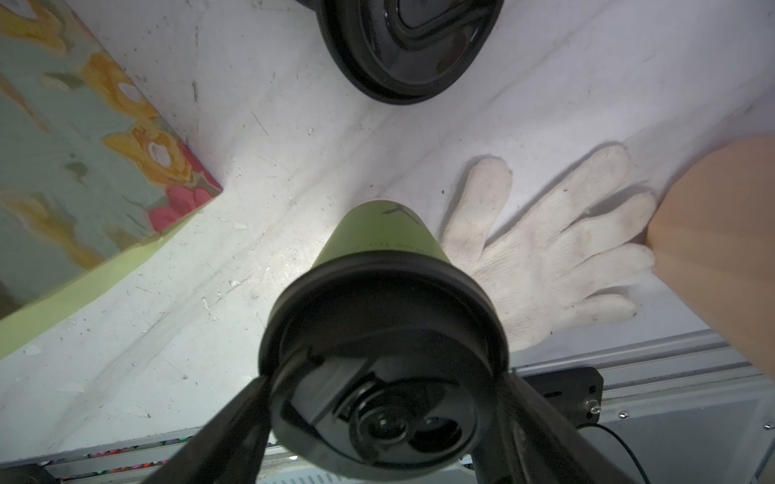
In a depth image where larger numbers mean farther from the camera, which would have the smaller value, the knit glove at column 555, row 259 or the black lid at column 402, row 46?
the black lid
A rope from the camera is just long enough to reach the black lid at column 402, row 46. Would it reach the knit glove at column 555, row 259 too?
no
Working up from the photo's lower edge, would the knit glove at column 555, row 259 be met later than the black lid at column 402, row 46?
no
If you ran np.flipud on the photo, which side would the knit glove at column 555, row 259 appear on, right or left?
right
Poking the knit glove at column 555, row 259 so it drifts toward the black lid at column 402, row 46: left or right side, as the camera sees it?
right
